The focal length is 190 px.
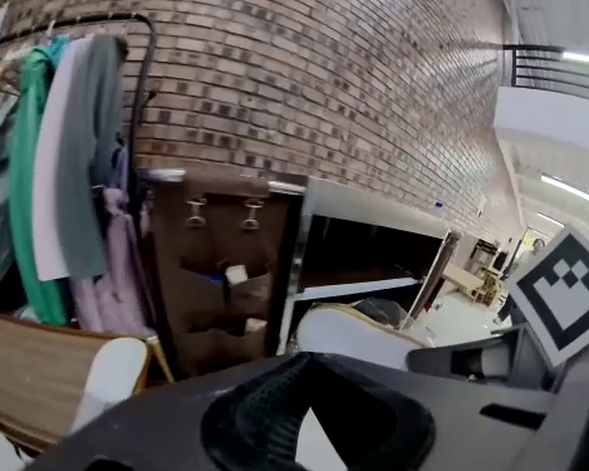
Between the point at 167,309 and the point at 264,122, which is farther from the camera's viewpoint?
the point at 264,122

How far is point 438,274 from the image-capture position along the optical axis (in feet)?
3.010

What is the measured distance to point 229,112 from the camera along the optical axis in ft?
2.304

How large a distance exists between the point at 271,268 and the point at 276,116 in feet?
2.239

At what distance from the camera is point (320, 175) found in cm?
95.7

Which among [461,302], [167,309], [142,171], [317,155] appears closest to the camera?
[142,171]

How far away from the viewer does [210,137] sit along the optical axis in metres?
0.710

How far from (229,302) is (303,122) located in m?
0.815

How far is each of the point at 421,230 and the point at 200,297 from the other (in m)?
0.728

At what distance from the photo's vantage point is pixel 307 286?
0.549 m

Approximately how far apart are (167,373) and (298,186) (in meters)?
0.590

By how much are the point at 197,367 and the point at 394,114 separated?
152.9cm

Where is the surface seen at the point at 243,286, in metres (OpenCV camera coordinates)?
(-0.107, 0.103, 0.374)

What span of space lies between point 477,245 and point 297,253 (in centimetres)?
359.2

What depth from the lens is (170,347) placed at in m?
0.419

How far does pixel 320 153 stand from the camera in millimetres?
918

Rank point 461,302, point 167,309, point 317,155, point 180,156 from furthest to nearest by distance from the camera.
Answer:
point 461,302 > point 317,155 > point 180,156 > point 167,309

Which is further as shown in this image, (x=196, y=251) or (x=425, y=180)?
(x=425, y=180)

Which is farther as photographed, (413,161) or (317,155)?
(413,161)

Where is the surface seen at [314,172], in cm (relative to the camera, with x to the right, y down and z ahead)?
(9.7, -31.5, 93.9)

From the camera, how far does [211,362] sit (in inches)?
18.27

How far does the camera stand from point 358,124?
93.3cm

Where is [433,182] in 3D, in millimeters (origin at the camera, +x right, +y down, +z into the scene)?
(1139, -476, 1350)
